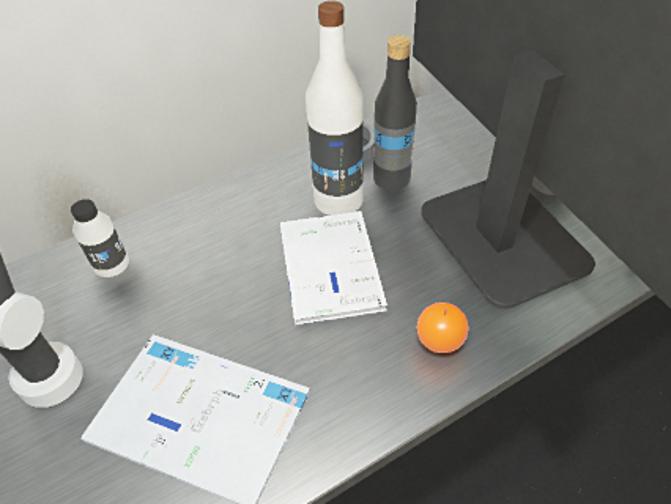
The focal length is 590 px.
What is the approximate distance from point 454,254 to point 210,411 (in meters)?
0.39

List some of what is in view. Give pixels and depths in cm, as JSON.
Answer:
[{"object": "bottle", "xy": [98, 240], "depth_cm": 77.5}, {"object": "monitor", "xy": [633, 84], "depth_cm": 54.6}, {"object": "book", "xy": [331, 268], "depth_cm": 80.7}]

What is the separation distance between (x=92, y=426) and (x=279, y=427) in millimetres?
216

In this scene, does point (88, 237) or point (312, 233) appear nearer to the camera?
point (88, 237)

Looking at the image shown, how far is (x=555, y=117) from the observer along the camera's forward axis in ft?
2.17

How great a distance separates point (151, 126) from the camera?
108.6 centimetres

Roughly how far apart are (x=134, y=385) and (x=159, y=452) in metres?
0.10

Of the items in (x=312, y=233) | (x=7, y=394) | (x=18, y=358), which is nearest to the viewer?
(x=18, y=358)

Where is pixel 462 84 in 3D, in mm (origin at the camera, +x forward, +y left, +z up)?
(814, -174, 229)

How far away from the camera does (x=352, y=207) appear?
886 millimetres

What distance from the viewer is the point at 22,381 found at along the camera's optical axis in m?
0.68

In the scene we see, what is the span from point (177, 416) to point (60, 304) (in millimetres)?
258

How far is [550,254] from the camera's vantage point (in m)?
0.81

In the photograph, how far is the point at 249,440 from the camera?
2.125ft

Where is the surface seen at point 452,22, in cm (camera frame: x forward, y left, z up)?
(78.8, -15.5, 30.1)

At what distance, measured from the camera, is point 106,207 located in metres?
1.14

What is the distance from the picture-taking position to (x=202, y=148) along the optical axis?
46.31 inches
